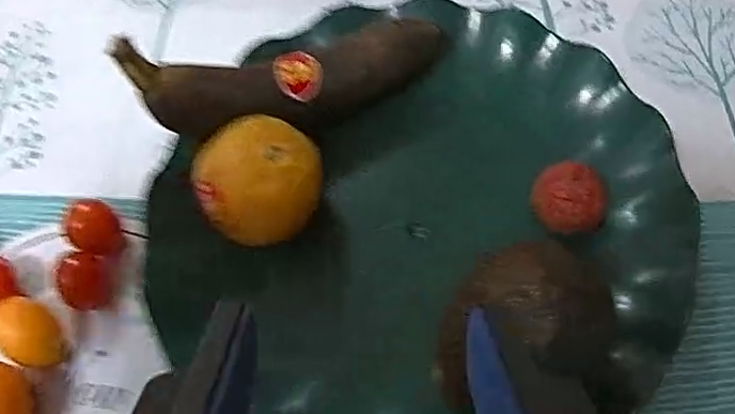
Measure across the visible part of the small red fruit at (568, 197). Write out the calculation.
Actual size ≈ 3.3 cm
Edge pixels: (530, 197), (606, 197)
Size in pixels = 606 − 530 = 76 px
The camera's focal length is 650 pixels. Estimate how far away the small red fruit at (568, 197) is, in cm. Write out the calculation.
Depth = focal length × actual size / size in pixels = 650 × 3.3 / 76 = 28.2 cm
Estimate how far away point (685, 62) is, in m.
0.329
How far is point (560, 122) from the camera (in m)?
0.302
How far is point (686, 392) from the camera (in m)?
0.238
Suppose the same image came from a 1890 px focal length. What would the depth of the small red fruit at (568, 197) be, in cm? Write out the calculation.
Depth = focal length × actual size / size in pixels = 1890 × 3.3 / 76 = 82.1 cm
